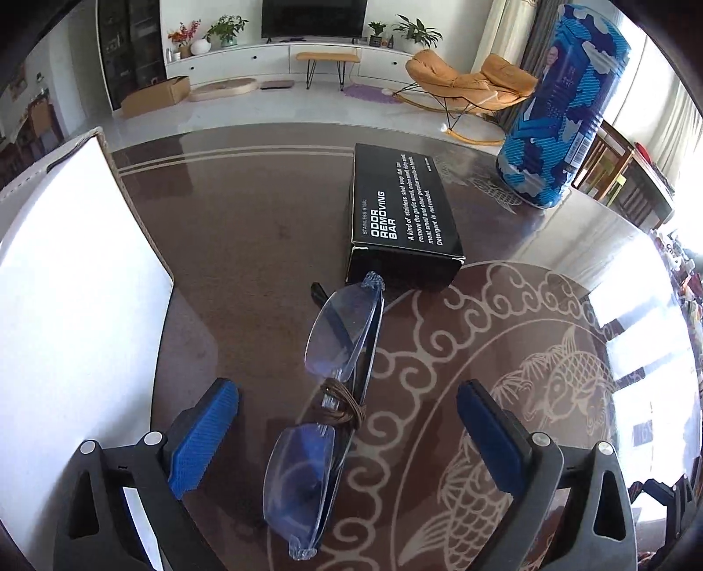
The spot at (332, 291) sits 5.9 in from the camera.
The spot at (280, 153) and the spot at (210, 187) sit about 2.9 in from each other.
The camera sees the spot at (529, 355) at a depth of 5.7 in.
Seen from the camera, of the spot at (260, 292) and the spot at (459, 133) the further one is the spot at (459, 133).
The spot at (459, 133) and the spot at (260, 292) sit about 75.5 in from each other.
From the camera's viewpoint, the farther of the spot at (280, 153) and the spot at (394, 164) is the spot at (280, 153).
